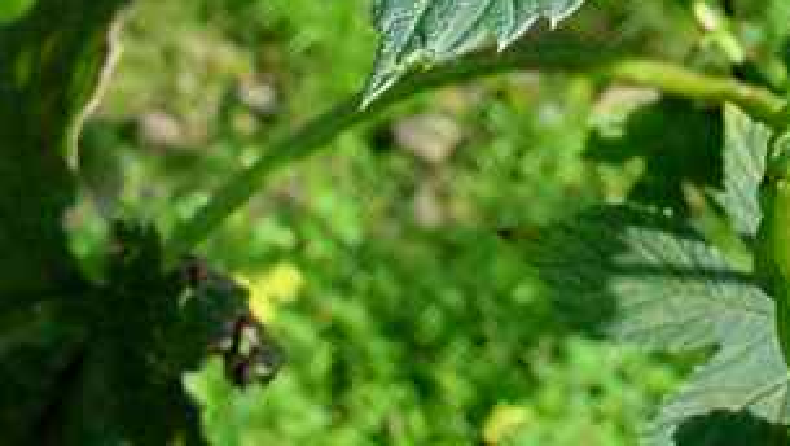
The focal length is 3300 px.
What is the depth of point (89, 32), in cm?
56.9
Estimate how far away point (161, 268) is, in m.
0.527
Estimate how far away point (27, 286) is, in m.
0.556
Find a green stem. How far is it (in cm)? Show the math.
Pixel: (454, 76)
Edge pixels: (169, 237), (770, 92)
Apparent span = √((770 − 169)² + (237 − 92)²) = 618 px
Actual span ≈ 9.2 cm
Distance = focal length × actual span ÷ apparent span = 3300 × 9.2 ÷ 618 = 49.1 cm
